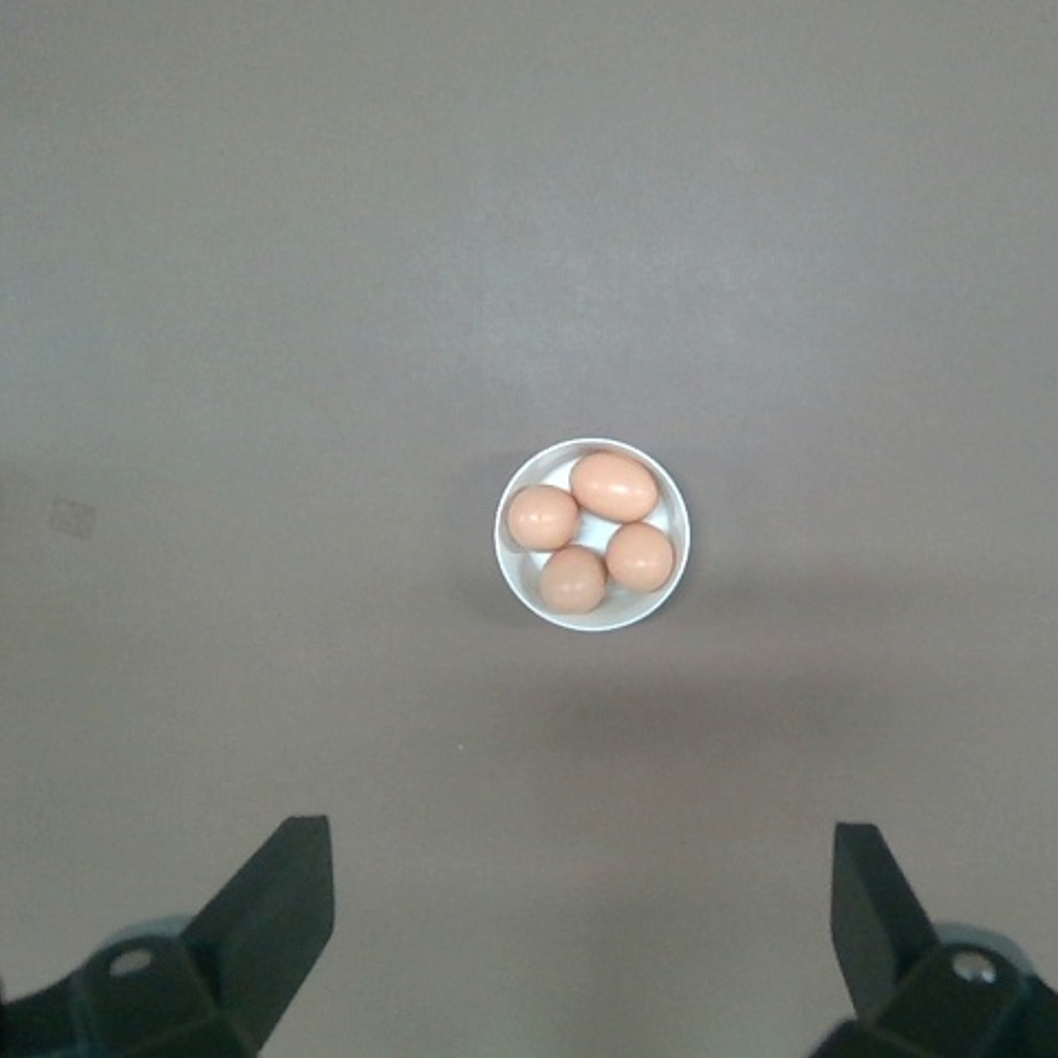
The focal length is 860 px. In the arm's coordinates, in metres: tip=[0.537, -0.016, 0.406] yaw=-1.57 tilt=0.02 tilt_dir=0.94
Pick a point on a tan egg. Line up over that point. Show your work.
Tan egg: pixel (638, 552)
Spot straight below the gripper: (634, 569)
Offset right in the image ≈ 0.002 m
Offset up in the image ≈ 0.010 m
Image right, in the arm's axes = (cos(yaw), sin(yaw)) = (cos(-1.57), sin(-1.57)) = (0.001, -1.000)
Image up, in the arm's axes = (-sin(yaw), cos(yaw)) = (1.000, 0.001)
Move = offset right × image right + offset up × image up = 0.002 × (0.001, -1.000) + 0.010 × (1.000, 0.001) = (0.010, -0.002) m
New position = tip + move = (0.537, -0.016) + (0.010, -0.002) = (0.547, -0.018) m
Length of the move = √(0.010² + (-0.002)²) = 0.010 m
Lined up to begin with (within 0.02 m)? 0.010 < 0.02, so yes
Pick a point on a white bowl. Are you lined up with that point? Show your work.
White bowl: pixel (624, 607)
Spot straight below the gripper: (634, 569)
Offset right in the image ≈ -0.007 m
Offset up in the image ≈ -0.026 m
Image right, in the arm's axes = (cos(yaw), sin(yaw)) = (cos(-1.57), sin(-1.57)) = (0.001, -1.000)
Image up, in the arm's axes = (-sin(yaw), cos(yaw)) = (1.000, 0.001)
Move = offset right × image right + offset up × image up = -0.007 × (0.001, -1.000) + (-0.026) × (1.000, 0.001) = (-0.026, 0.007) m
New position = tip + move = (0.537, -0.016) + (-0.026, 0.007) = (0.511, -0.009) m
Length of the move = √((-0.026)² + 0.007²) = 0.027 m
Lined up (within 0.02 m)? 0.027 ≥ 0.02, so no
